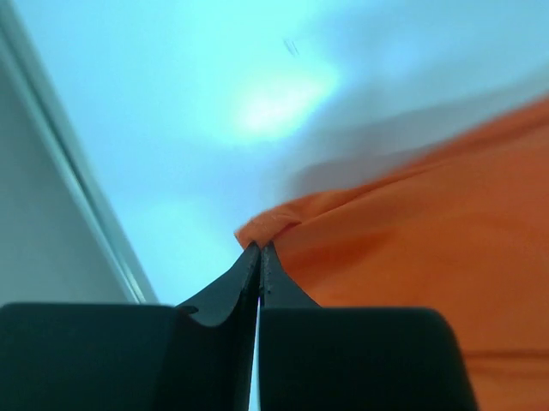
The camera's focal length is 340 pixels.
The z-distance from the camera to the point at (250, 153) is 20.6 centimetres.
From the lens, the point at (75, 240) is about 26.8 centimetres away.
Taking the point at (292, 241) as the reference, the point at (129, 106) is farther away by 5.0 centimetres.
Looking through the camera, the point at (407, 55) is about 16.9 centimetres away.
